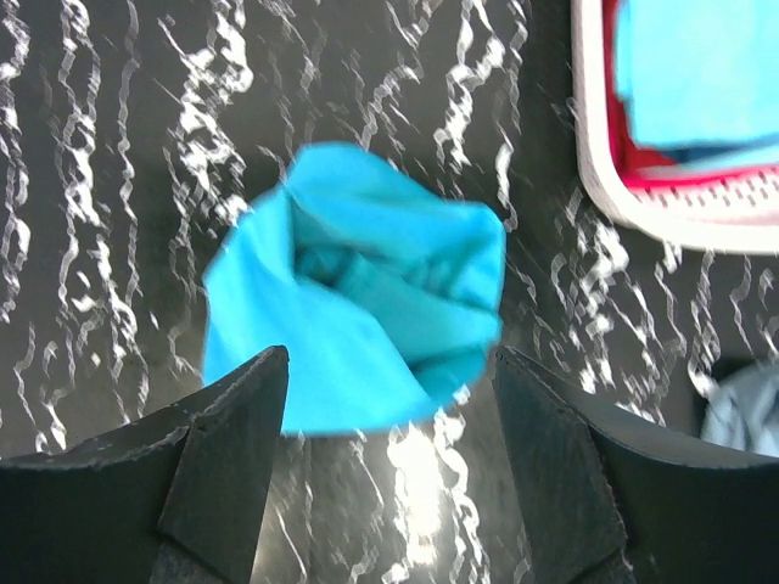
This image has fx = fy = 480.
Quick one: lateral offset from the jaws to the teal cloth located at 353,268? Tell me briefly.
Measured left/right from the fingertips, the teal cloth located at 353,268 sits 2.5 centimetres left.
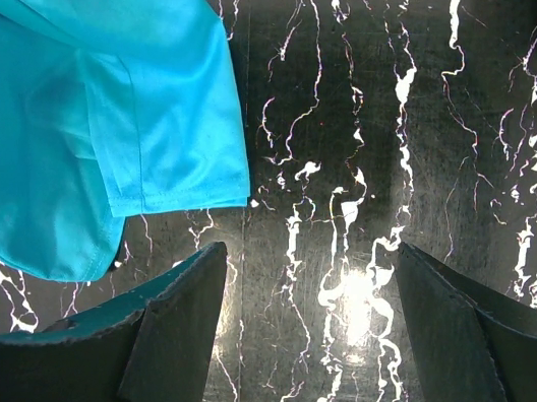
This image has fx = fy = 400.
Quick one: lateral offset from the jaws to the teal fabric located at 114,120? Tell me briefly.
Measured left/right from the fingertips, the teal fabric located at 114,120 sits 15.4 centimetres left.
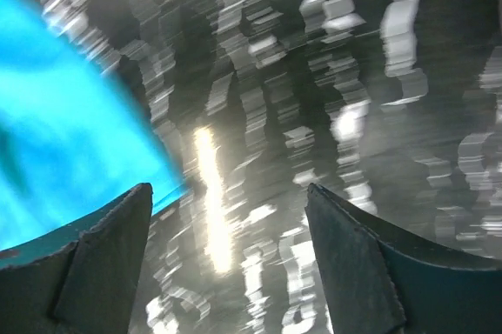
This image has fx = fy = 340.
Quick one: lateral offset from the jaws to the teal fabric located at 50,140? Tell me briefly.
Measured left/right from the fingertips, the teal fabric located at 50,140 sits 15.6 centimetres left.
